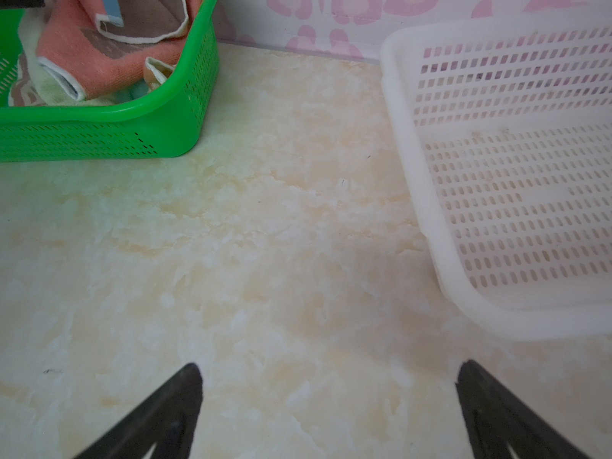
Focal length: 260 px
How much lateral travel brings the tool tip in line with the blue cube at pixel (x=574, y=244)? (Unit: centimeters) No blue cube in this image.
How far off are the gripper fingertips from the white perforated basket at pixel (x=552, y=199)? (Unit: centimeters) 30.9 centimeters.
